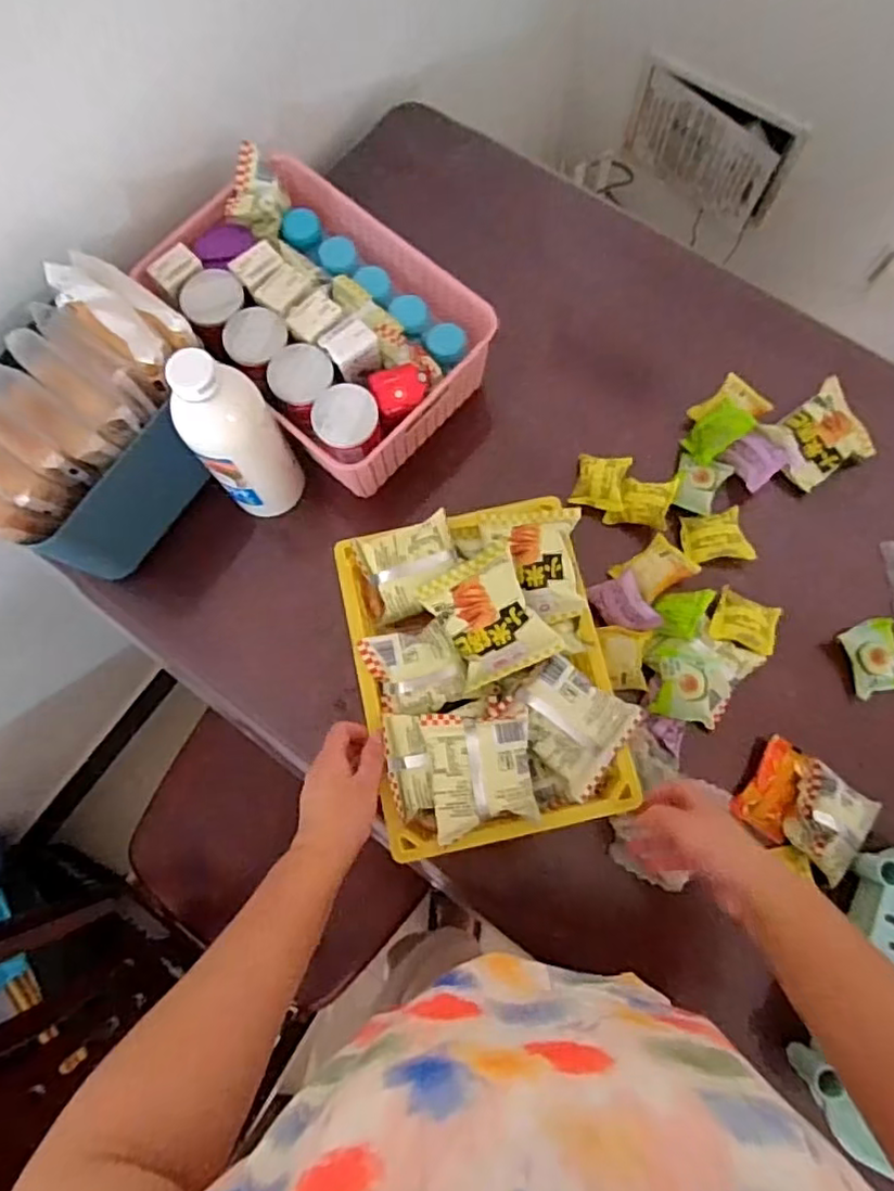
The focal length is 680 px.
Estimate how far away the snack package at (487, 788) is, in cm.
57.6
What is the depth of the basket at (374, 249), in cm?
74.7
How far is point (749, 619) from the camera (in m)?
0.686
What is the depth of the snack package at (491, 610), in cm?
60.4
